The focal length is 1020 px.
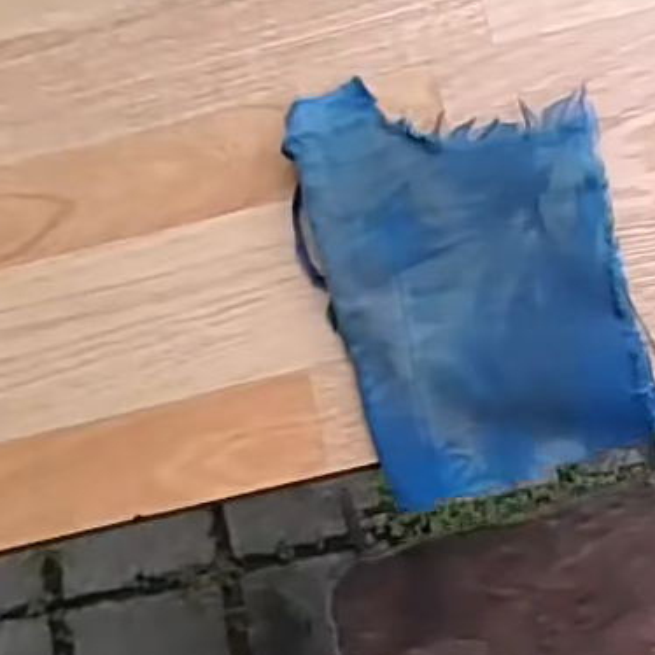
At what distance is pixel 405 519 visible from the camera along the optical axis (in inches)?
49.78

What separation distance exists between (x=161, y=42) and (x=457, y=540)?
1.393ft

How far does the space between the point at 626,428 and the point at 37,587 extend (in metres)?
1.027

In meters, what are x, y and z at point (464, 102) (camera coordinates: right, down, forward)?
(0.075, -0.123, 0.550)

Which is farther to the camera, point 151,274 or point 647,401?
point 151,274

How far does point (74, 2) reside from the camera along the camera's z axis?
2.002 ft

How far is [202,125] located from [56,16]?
4.43 inches

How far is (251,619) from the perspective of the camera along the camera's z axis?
4.320 ft

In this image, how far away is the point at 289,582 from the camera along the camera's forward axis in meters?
1.313

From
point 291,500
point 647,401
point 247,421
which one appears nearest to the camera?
point 647,401

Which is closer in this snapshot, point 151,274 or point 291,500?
point 151,274

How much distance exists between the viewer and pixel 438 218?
20.81 inches

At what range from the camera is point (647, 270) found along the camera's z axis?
0.522 meters

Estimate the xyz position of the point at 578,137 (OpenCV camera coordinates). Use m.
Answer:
(0.132, -0.100, 0.524)

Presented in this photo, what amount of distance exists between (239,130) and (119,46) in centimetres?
8.7

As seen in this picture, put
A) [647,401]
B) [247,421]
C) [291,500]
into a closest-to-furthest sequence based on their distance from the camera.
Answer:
[647,401] < [247,421] < [291,500]

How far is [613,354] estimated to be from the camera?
1.677 ft

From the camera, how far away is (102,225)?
0.590 metres

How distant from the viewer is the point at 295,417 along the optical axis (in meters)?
0.550

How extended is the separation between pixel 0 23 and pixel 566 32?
0.325 m

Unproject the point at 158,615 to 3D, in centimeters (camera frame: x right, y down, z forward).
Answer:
(-20.4, 35.7, 133.5)

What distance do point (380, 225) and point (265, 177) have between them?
8.0 cm
